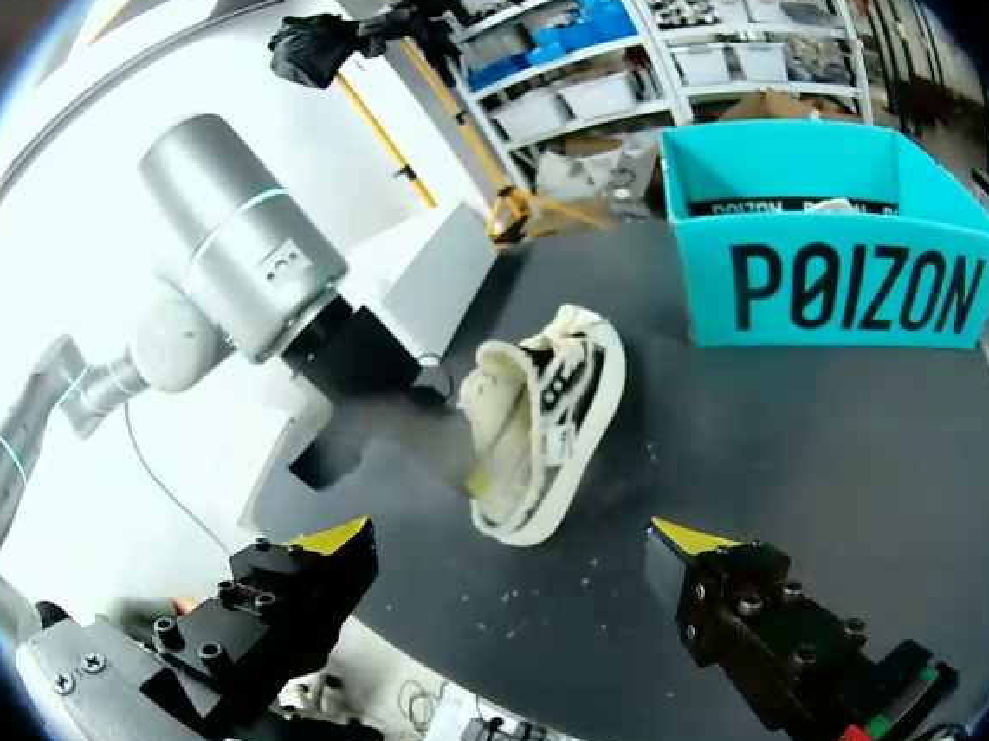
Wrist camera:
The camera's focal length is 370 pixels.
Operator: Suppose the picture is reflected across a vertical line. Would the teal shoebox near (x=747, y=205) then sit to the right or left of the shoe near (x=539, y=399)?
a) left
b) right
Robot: a) left
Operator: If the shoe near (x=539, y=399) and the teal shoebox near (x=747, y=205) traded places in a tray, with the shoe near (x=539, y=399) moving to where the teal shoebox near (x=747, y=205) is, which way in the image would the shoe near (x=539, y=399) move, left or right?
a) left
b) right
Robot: b) right
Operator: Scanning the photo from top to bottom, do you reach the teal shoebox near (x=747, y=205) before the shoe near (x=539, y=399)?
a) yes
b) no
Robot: a) yes
